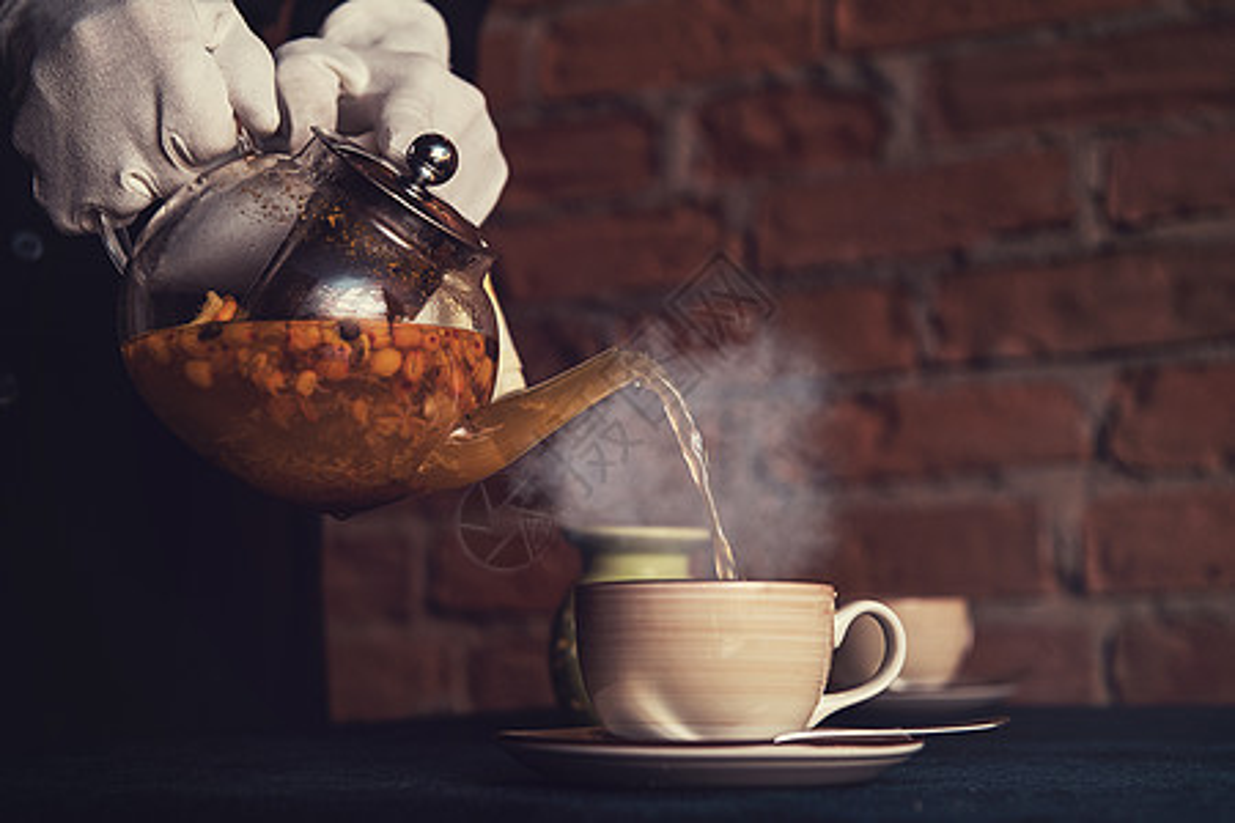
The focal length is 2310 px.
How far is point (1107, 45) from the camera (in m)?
1.420
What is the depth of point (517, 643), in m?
1.561
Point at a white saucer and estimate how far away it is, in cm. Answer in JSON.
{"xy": [703, 761], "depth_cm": 79.6}
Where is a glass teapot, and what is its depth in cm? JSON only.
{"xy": [330, 330], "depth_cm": 90.4}
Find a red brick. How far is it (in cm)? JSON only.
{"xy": [912, 209], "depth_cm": 146.5}
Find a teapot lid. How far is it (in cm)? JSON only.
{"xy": [415, 182], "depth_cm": 91.6}
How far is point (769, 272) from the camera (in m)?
1.501
